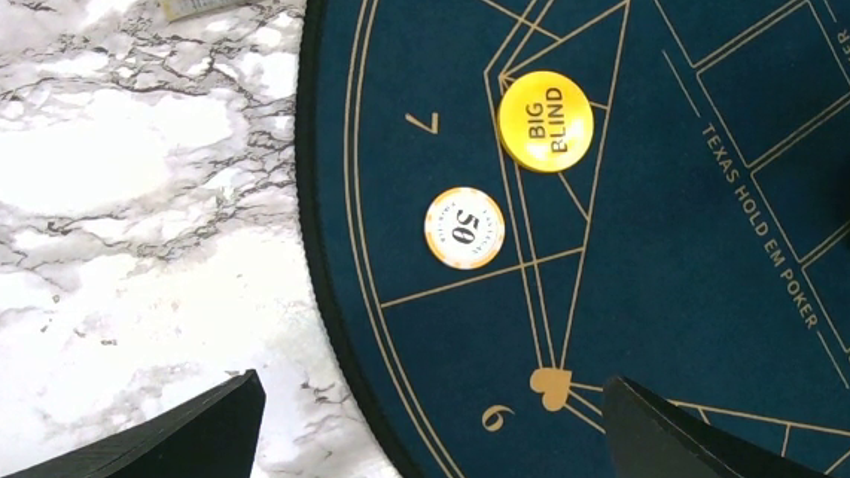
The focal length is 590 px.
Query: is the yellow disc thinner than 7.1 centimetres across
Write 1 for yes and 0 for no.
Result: 1
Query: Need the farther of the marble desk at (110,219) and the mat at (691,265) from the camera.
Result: mat
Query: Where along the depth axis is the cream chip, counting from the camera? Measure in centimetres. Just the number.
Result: 28.6
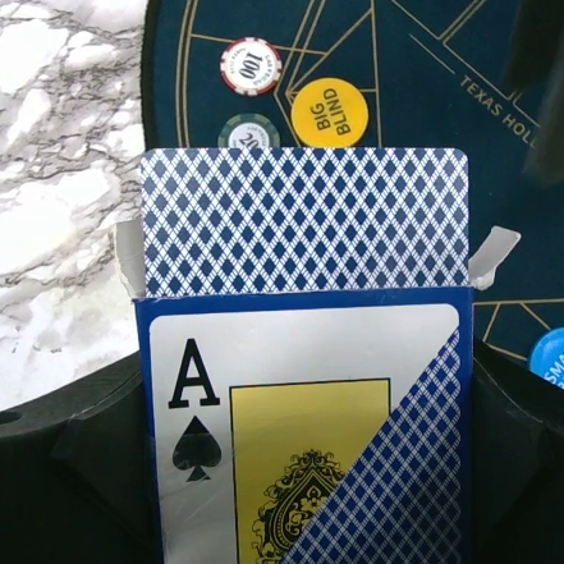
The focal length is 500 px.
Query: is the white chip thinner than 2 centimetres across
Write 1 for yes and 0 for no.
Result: 0
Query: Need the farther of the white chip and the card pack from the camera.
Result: white chip
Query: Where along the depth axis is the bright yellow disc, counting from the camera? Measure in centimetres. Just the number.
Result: 32.9
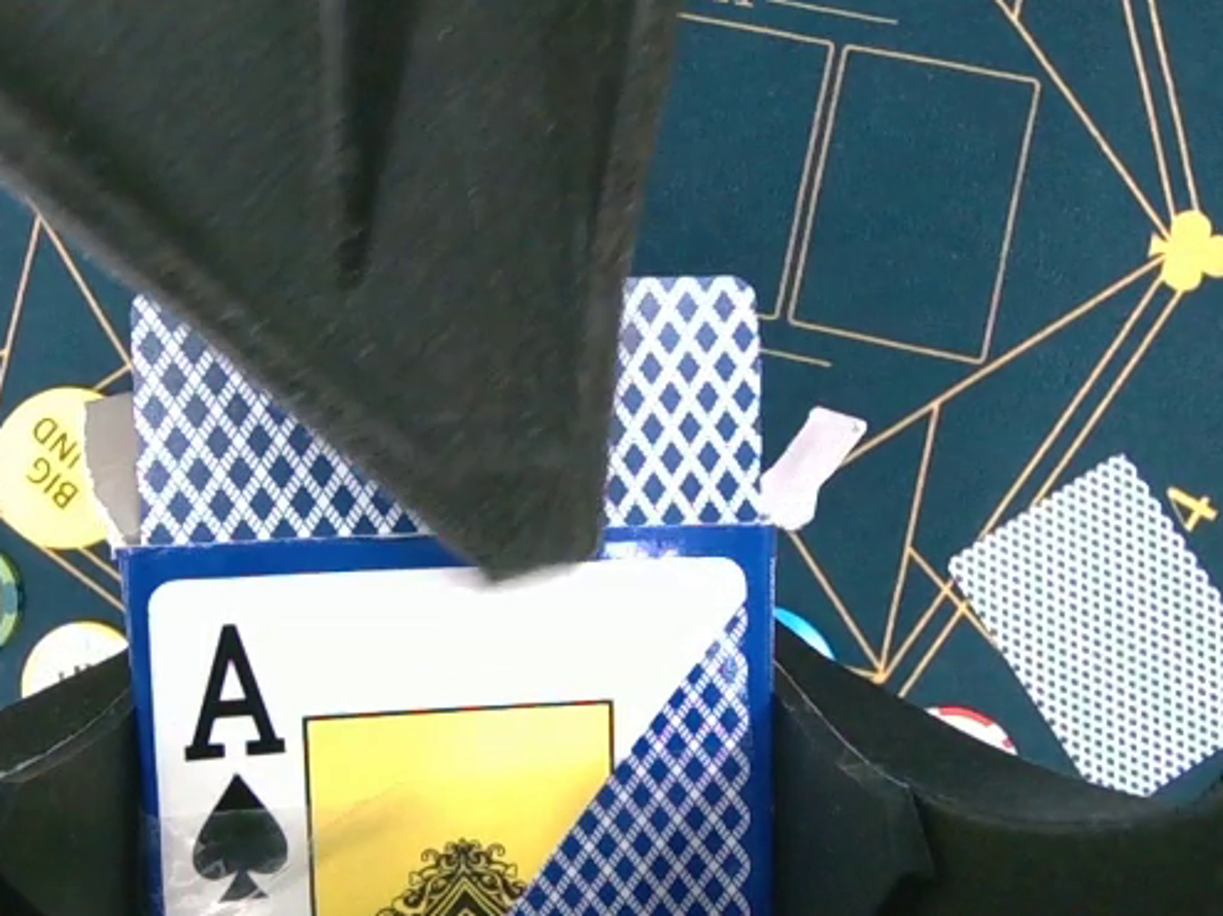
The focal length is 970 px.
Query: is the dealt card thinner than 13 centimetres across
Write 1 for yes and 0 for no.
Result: 1
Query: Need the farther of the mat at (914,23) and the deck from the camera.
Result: mat
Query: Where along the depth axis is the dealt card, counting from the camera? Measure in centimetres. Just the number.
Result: 28.4
